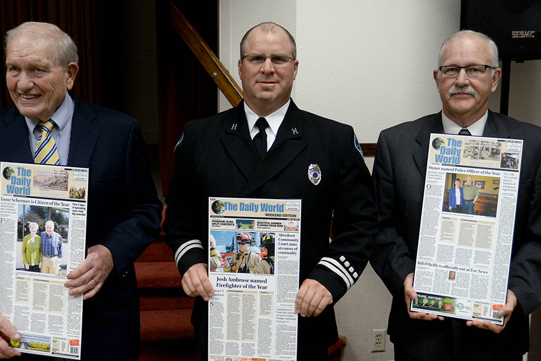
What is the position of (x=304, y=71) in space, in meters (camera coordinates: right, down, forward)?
(0.16, -0.52, 2.46)

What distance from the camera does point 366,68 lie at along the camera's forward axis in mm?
2509

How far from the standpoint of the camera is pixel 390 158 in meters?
1.59

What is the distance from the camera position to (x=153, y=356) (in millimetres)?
2265

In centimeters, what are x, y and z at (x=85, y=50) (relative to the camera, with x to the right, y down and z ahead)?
(-191, -134, 528)

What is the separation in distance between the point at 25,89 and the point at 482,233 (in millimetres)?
1261

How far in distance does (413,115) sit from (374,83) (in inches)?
10.4

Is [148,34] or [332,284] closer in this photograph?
[332,284]

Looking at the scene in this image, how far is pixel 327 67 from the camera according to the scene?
2.48 meters

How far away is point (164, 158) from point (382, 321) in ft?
6.15

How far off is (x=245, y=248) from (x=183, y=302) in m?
1.35

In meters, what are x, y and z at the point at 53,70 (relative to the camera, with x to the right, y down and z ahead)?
(-0.56, -0.28, 1.31)

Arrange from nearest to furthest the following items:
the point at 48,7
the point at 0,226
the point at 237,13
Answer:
the point at 0,226 → the point at 237,13 → the point at 48,7

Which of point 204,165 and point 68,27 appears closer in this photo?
point 204,165

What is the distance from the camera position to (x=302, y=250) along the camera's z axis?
4.61 feet

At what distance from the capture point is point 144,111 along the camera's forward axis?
6.08 meters

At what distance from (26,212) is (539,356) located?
2625mm

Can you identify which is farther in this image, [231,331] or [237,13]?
[237,13]

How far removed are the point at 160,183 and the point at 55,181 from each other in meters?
2.80

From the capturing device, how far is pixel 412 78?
255cm

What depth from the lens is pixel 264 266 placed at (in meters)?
1.32

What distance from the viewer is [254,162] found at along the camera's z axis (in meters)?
1.41

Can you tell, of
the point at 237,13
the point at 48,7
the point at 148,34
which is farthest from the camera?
the point at 148,34
